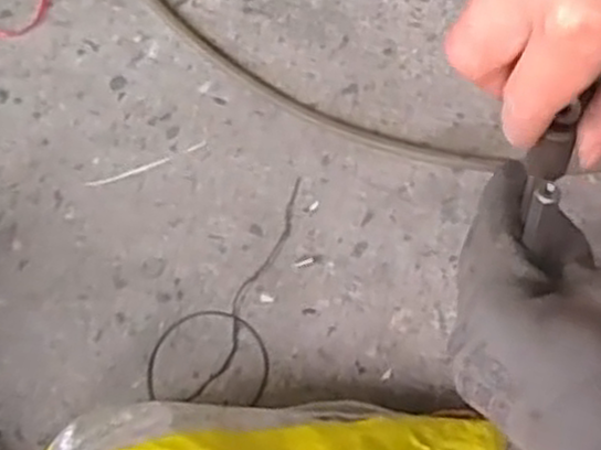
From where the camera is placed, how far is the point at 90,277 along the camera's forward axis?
22.10 inches

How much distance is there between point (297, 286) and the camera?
537 mm

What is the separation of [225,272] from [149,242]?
5.7 cm

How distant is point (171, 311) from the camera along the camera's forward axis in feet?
1.785

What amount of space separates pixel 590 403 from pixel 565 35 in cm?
15.1

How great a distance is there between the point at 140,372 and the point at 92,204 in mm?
121

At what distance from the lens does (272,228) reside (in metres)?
0.551

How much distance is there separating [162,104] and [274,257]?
0.476 feet

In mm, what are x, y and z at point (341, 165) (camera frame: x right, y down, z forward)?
(29, -41, 556)

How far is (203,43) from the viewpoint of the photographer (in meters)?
0.604

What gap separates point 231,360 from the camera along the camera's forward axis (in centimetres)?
53.0

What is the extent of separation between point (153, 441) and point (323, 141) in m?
0.227

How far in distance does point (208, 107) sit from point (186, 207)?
0.251 ft

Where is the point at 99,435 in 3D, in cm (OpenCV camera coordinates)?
(-10.2, 10.8, 45.5)

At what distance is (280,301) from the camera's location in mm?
537

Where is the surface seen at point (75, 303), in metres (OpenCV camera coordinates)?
(-0.143, 0.049, 0.557)

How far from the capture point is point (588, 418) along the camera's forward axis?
1.018ft

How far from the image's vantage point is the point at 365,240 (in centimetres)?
53.8
